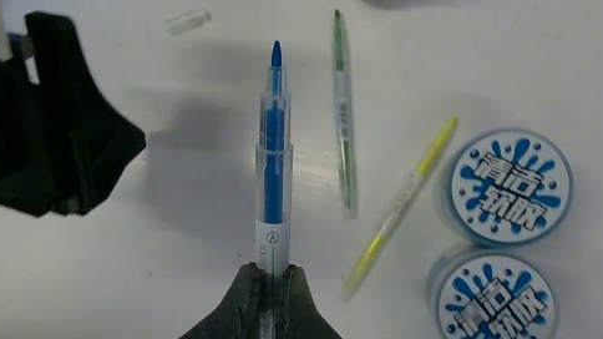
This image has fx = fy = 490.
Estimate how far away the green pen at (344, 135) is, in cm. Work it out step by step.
Real span ≈ 14.4 cm
Opposite edges: (335, 10), (351, 216)
Apparent span = √((351 − 335)² + (216 − 10)²) = 207 px
Depth = focal length × real span / apparent span = 490 × 14.4 / 207 = 34.1 cm
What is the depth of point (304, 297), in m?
0.115
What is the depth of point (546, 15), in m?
0.314
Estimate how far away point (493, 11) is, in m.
0.321
